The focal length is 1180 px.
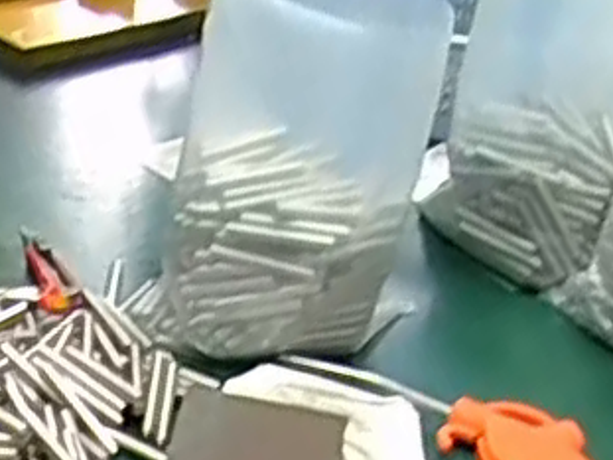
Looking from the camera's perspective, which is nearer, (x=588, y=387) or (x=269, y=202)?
(x=269, y=202)

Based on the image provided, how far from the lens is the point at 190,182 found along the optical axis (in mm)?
656

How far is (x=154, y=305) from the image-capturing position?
2.208 feet

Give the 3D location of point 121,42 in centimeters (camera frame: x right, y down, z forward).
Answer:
(-17.1, -17.3, 109.3)

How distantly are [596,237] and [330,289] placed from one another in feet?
0.674

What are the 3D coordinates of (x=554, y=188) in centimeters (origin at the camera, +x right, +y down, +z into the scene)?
(15.4, -2.5, 74.6)

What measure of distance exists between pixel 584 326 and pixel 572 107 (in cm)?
16.2

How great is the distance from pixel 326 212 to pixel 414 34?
0.102 m

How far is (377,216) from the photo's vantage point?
0.643 m

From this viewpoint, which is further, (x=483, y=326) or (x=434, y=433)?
(x=483, y=326)

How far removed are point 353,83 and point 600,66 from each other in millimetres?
201

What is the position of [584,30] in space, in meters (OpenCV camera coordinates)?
(0.182, -0.130, 0.798)

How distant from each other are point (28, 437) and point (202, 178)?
183mm

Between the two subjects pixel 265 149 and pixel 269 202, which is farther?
pixel 265 149

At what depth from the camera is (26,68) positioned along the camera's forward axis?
1101 millimetres

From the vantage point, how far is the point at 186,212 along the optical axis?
0.640 meters

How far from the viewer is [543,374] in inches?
29.19

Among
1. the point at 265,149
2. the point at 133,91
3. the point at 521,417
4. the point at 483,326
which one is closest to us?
the point at 521,417

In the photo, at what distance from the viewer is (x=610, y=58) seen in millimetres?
770

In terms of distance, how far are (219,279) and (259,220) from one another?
4.1cm

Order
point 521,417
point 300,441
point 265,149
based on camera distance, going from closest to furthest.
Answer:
1. point 300,441
2. point 521,417
3. point 265,149

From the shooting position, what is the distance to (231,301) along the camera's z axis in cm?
63.7

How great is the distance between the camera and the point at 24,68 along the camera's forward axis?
110.1 cm
